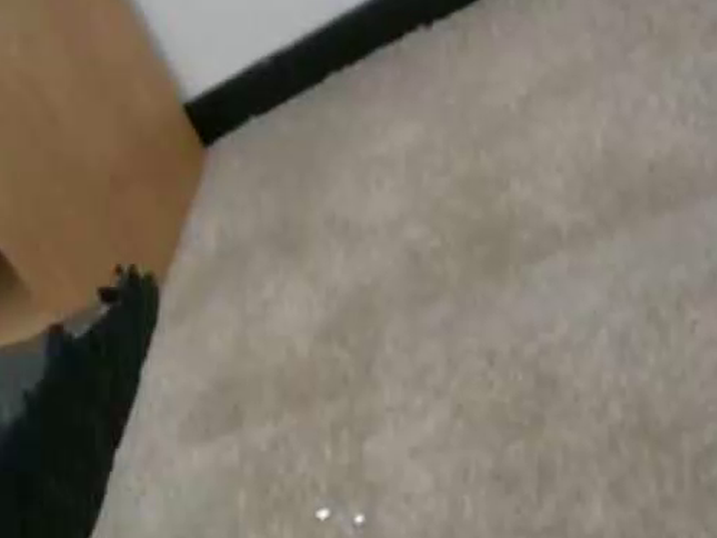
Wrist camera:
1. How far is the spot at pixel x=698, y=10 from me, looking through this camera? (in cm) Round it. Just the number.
59
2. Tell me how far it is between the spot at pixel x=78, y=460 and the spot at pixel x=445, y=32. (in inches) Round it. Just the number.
29
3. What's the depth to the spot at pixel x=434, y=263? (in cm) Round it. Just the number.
58
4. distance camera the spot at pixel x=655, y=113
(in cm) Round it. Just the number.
55
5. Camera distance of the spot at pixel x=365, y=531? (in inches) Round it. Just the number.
18
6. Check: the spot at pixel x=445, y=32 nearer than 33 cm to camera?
No.
